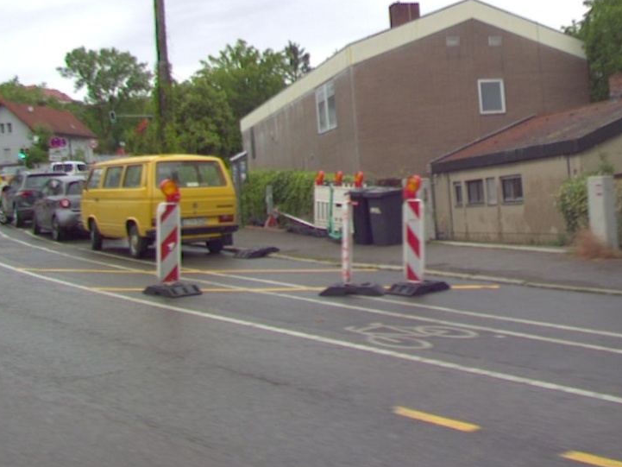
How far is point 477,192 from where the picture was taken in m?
31.9

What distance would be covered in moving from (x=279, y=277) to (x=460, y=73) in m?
23.4

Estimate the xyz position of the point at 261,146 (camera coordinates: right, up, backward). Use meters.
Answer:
(-2.90, 5.22, -53.78)

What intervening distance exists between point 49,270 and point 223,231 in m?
3.34

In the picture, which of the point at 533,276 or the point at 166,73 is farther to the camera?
the point at 166,73

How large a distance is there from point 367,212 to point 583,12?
82.7 feet

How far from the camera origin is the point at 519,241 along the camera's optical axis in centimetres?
2856

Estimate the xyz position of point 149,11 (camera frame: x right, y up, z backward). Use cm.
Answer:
(-479, 651, -2653)

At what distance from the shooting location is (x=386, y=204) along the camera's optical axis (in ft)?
52.3

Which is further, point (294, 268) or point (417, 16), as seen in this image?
point (417, 16)

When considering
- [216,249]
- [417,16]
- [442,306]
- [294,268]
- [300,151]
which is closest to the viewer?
[442,306]

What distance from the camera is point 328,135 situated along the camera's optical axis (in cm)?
3902

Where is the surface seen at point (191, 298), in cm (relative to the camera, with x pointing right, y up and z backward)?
(-152, -82, -1180)

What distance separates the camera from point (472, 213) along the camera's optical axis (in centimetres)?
3223

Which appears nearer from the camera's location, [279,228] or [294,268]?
[294,268]

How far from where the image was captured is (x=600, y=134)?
83.6 ft

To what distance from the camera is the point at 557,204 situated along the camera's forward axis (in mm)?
25817

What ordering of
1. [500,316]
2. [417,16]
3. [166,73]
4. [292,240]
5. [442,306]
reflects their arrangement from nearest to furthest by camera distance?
[500,316]
[442,306]
[292,240]
[166,73]
[417,16]

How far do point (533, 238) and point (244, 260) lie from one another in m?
13.3

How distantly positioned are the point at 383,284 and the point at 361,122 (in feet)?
74.3

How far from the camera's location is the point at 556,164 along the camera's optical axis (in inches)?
1013

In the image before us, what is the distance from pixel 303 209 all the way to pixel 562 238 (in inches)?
398

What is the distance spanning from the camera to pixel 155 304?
11.6m
